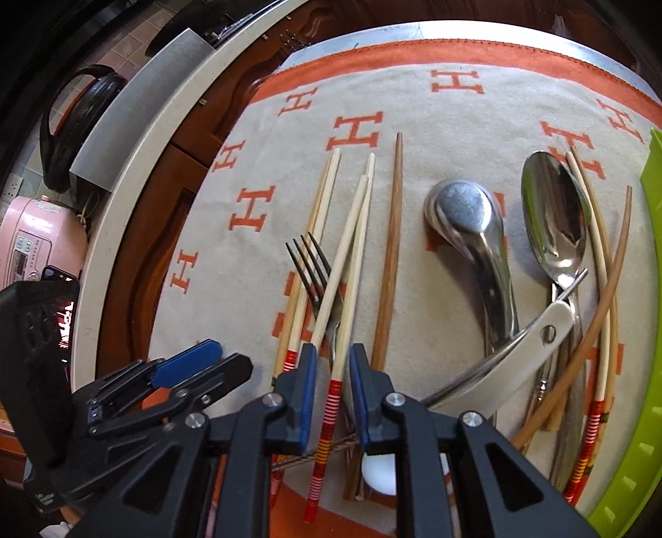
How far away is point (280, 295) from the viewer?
169 mm

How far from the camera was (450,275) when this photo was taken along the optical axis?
12.2 cm

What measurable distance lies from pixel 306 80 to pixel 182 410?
0.356 m

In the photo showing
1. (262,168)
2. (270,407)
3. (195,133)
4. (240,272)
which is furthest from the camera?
(195,133)

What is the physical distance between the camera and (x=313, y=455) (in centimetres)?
12.5

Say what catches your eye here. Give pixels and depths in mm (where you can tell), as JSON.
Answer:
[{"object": "metal spoons", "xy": [467, 219], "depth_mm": 103}, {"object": "fork", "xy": [315, 269], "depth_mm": 158}, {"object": "green tray", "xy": [646, 414]}, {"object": "pale chopstick", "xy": [354, 270], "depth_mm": 145}, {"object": "white spoon", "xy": [513, 356], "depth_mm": 79}]

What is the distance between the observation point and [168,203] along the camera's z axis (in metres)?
0.320

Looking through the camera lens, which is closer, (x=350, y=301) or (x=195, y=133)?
(x=350, y=301)

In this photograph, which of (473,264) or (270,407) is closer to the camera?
(270,407)

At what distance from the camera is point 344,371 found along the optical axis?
0.133m

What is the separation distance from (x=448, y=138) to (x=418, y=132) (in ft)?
0.076

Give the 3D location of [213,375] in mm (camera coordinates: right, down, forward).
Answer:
(-67, 51, 126)

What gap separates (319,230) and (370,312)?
2.63 inches

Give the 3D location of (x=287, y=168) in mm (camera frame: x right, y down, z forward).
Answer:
(-39, -103, 203)

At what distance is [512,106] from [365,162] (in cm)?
13.4

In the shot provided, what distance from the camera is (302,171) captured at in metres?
0.192

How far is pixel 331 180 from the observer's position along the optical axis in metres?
0.175

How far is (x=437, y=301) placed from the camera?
0.122 metres
